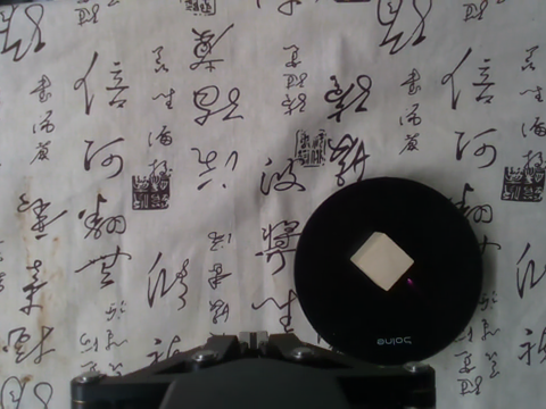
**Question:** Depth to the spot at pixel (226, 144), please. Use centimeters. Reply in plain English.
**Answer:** Looking through the camera, the spot at pixel (226, 144) is about 42.1 cm away.

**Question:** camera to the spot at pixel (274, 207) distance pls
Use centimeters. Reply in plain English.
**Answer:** The distance between the lens and the spot at pixel (274, 207) is 42.3 cm.

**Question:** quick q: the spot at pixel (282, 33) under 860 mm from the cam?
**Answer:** yep

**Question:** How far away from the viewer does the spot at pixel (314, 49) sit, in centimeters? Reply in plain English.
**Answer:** From where the picture was taken, the spot at pixel (314, 49) is about 41.5 cm away.

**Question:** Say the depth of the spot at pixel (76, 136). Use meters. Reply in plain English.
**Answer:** The depth of the spot at pixel (76, 136) is 0.421 m.

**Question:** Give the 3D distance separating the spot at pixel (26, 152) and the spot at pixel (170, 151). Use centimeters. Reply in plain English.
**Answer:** A straight line from the spot at pixel (26, 152) to the spot at pixel (170, 151) would be 11.8 cm long.

